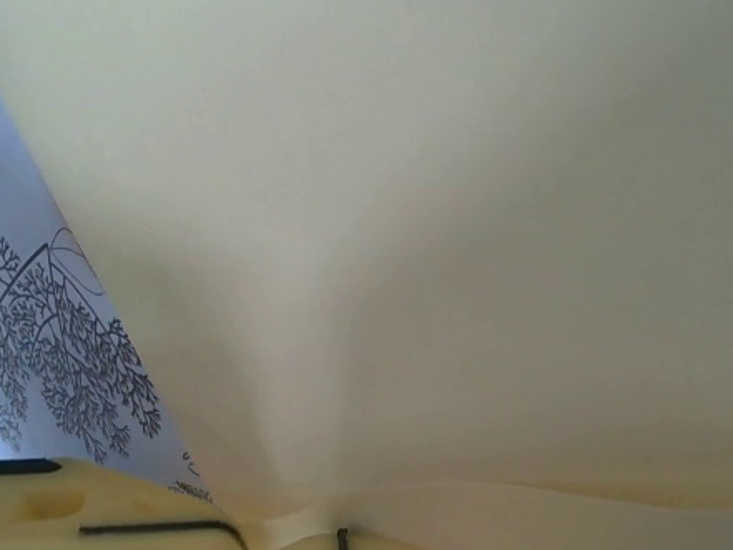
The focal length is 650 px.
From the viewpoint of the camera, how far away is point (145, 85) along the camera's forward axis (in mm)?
87

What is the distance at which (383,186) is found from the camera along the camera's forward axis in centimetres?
6.9

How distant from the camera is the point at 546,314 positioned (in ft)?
0.204

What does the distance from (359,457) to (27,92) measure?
7.9cm

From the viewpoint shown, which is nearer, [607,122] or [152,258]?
[607,122]

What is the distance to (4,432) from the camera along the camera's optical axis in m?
0.162

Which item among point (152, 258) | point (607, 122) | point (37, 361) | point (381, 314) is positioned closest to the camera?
point (607, 122)

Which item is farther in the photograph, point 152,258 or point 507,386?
point 152,258

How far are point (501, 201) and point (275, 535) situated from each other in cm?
6.7

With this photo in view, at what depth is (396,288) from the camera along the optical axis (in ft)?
0.236

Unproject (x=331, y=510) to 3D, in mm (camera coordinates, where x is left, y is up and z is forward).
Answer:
(5, -34, 90)

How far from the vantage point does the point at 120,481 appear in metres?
0.101

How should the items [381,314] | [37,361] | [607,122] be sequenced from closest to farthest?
[607,122] < [381,314] < [37,361]

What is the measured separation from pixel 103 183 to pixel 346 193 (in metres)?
0.047

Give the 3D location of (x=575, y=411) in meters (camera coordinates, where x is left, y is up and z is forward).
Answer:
(-0.020, -0.013, 0.063)

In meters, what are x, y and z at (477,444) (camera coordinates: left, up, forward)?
(-0.012, -0.019, 0.072)

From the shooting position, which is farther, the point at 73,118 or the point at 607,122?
the point at 73,118

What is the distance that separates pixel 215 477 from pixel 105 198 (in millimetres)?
49

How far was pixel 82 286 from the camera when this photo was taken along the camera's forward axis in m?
0.113

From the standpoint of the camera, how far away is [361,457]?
3.29 inches

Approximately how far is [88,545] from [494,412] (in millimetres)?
56

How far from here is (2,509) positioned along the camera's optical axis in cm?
9.1

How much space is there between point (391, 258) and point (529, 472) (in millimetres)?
27
